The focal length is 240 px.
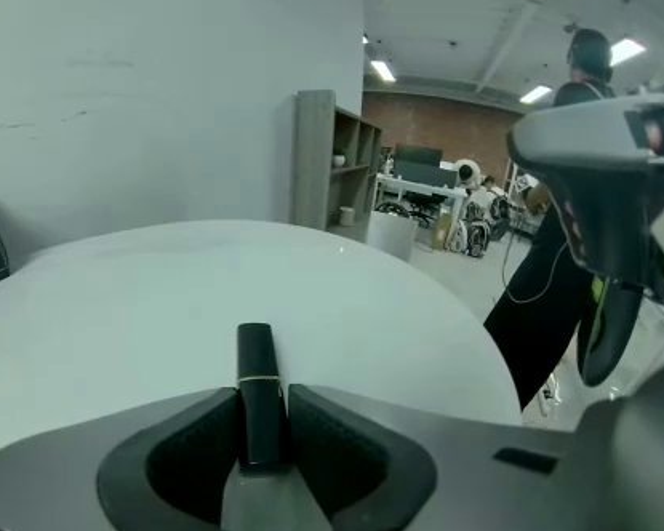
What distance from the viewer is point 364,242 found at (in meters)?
1.195

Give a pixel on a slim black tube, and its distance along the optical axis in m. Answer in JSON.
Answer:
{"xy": [258, 387], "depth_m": 0.098}

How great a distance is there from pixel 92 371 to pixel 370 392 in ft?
0.507

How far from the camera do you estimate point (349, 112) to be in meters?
0.885

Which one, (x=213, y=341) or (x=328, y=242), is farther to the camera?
(x=328, y=242)

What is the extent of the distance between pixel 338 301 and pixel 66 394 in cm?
18.7

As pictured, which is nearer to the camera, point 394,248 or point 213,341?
point 213,341

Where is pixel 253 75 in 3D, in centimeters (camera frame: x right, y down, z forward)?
(-17.8, -51.5, 53.1)

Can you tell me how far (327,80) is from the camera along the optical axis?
923mm

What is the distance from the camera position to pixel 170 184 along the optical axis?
1.328 ft

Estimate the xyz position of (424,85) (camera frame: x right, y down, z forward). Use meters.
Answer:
(1.877, -3.271, 3.982)

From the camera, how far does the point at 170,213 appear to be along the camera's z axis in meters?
0.421

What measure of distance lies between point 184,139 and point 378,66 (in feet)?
14.801

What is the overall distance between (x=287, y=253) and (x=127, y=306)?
158mm

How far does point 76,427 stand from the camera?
0.063 meters

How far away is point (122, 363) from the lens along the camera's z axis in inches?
3.72

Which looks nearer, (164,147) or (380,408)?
(380,408)

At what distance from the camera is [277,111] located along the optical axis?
672 mm
